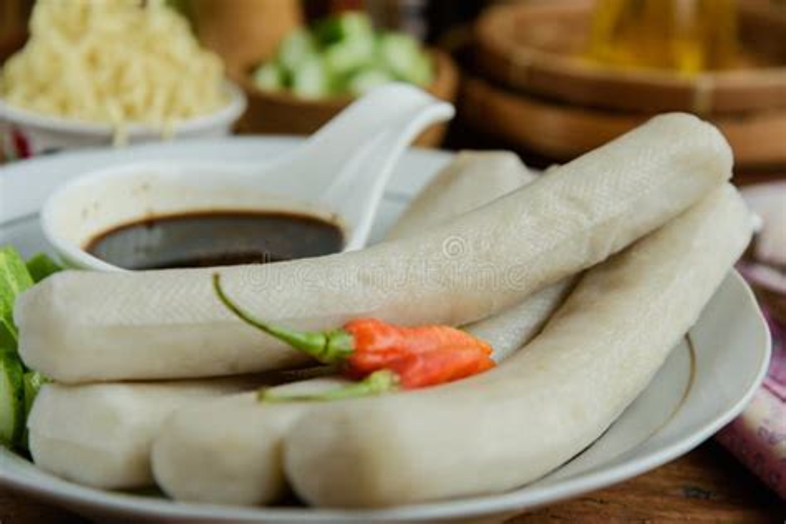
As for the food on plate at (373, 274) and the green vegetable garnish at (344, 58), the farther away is the green vegetable garnish.
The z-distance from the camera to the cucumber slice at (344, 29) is 82 cm.
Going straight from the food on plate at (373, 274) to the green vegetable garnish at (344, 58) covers 37 cm.
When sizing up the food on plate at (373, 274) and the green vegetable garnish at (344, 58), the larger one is the food on plate.
